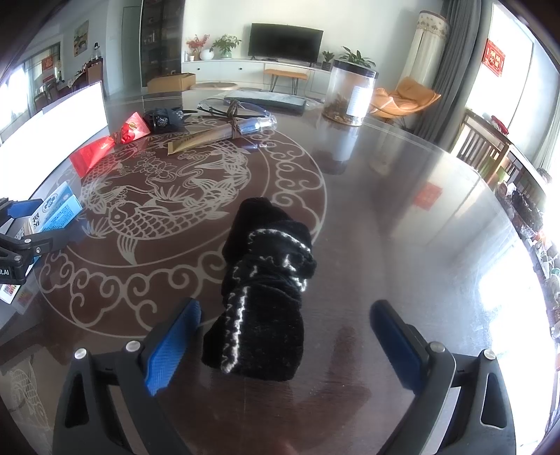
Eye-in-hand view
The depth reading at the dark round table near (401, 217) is 19.7 centimetres.
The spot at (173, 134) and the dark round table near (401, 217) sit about 30.2 centimetres from each other.
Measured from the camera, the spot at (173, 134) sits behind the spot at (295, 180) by 3.9 centimetres.
